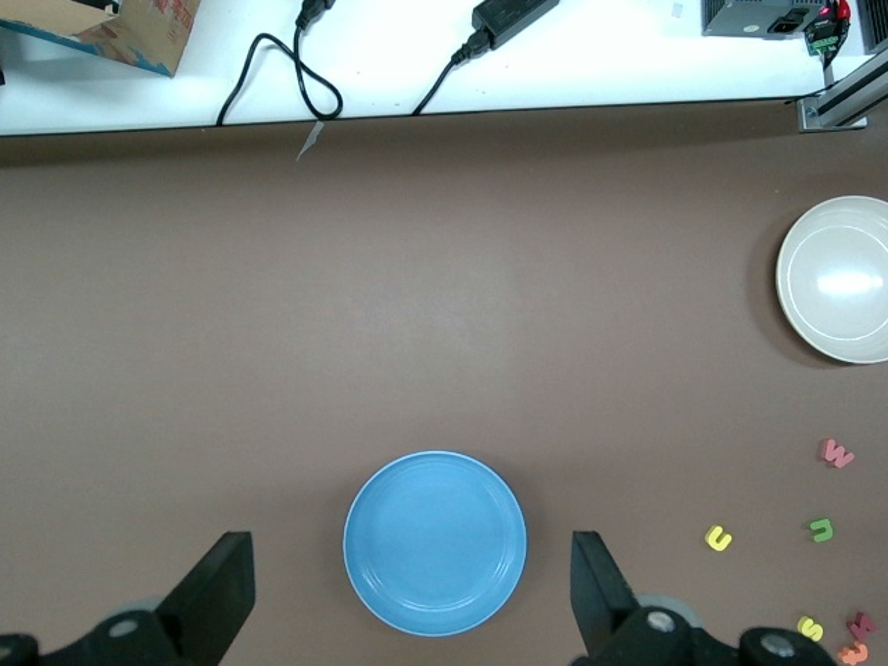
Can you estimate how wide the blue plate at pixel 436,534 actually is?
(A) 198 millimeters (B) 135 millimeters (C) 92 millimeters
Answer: (A)
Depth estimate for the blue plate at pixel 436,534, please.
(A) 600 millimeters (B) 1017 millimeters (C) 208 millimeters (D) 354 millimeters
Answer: (A)
